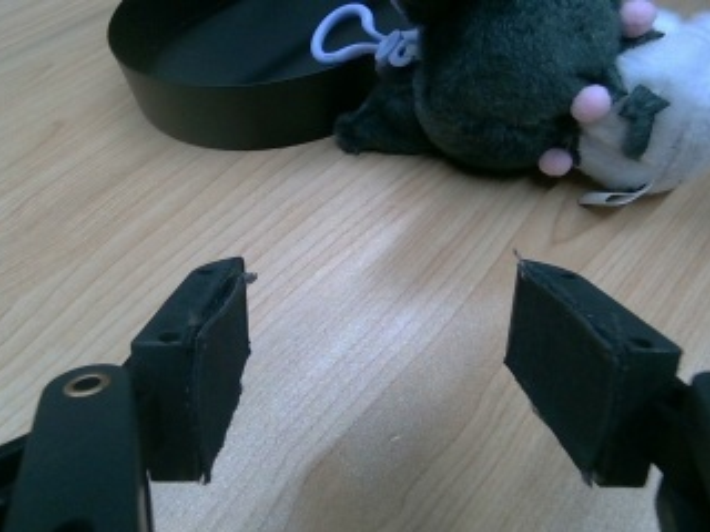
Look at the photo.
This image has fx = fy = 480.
Find the depth of the plush toys located at (551, 89). Estimated at 142 mm.
Compute the depth of the tray wall located at (229, 109) in camera coordinates. The tray wall located at (229, 109) sits about 190 mm away.
Camera distance of the point at (495, 386)? Estimated at 135 mm.
distance from camera to the point at (464, 506)? 118 mm, roughly.
What's the camera's distance to the point at (502, 431)? Its depth is about 128 mm.
does the point at (218, 72) exceed 98 mm in distance from the camera yes
Estimate the distance between the camera and the point at (427, 96). Roughly 160 mm.
Would you say the point at (109, 355) sits under 80 mm away from the camera? no
